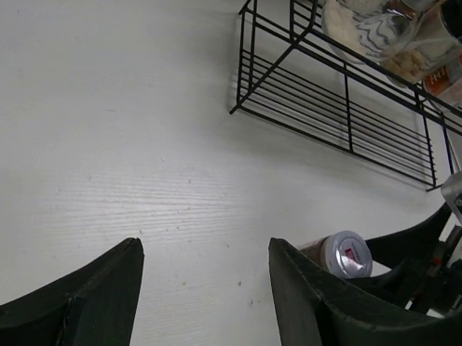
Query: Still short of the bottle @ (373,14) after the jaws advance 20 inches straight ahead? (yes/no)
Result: No.
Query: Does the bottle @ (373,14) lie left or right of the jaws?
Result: Right.
